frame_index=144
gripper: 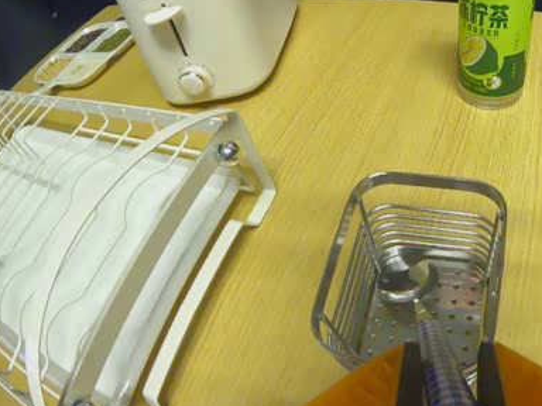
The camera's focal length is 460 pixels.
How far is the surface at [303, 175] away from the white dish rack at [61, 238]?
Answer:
0.228 metres
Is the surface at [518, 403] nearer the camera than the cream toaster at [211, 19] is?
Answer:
Yes
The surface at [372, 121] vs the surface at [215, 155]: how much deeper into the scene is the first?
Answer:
0.080 metres
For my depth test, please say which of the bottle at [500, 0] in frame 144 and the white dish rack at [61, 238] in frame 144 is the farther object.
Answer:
The white dish rack
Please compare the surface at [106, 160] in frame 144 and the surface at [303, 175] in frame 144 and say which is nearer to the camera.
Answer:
The surface at [303, 175] in frame 144
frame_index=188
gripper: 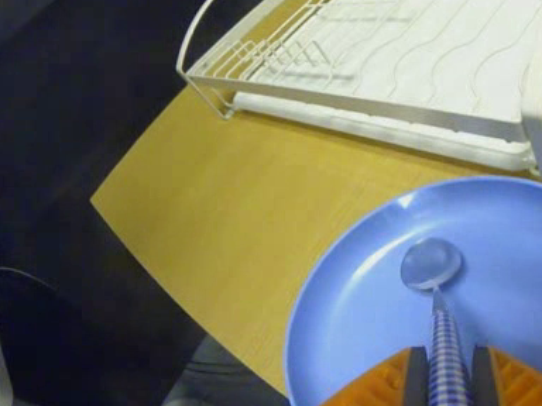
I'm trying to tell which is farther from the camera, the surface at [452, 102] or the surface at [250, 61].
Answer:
The surface at [250, 61]
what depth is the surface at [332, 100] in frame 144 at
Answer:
0.413 metres
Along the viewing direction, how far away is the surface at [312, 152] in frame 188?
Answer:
0.413 metres
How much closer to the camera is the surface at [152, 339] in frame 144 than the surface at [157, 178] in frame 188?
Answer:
0.288 metres
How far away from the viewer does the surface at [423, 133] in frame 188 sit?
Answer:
0.314 metres
